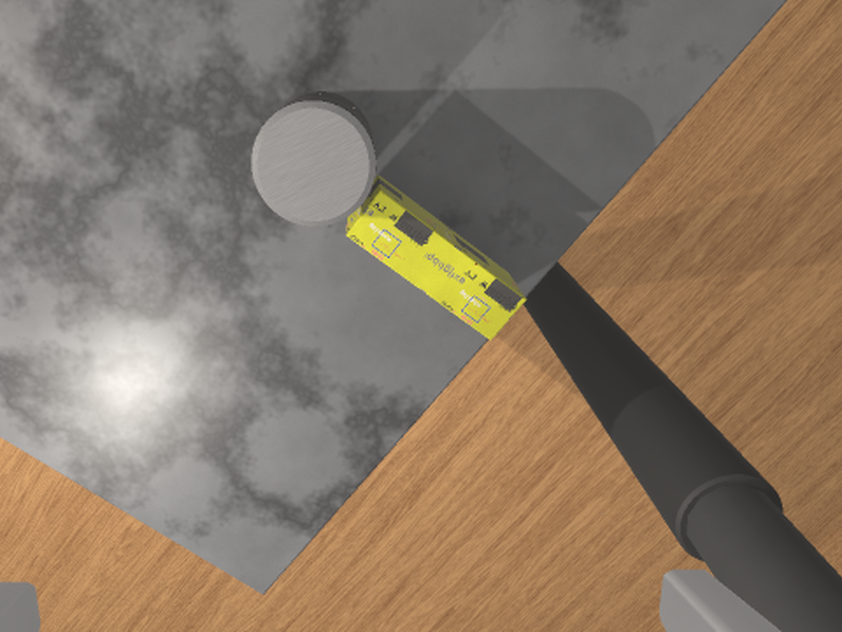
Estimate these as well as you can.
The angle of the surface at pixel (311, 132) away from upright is 90°.
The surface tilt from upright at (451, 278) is 90°.
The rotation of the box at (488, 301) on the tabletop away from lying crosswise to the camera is 38°.
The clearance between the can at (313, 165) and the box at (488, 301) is 0.9 cm.
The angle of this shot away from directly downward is 20°.
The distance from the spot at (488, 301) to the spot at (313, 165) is 15.8 cm.
